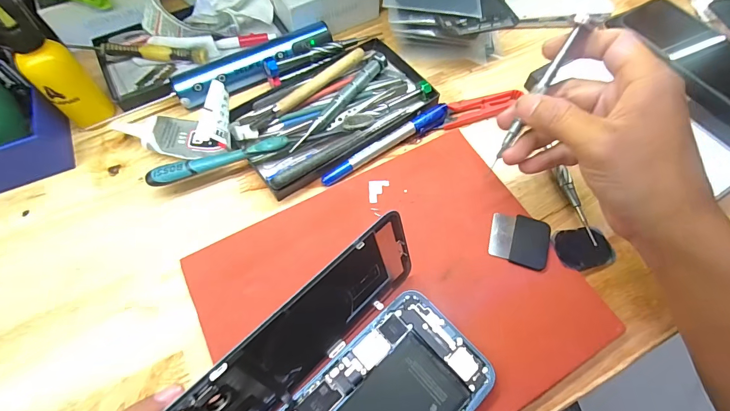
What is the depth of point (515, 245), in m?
0.271
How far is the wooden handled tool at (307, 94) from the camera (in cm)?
32.6
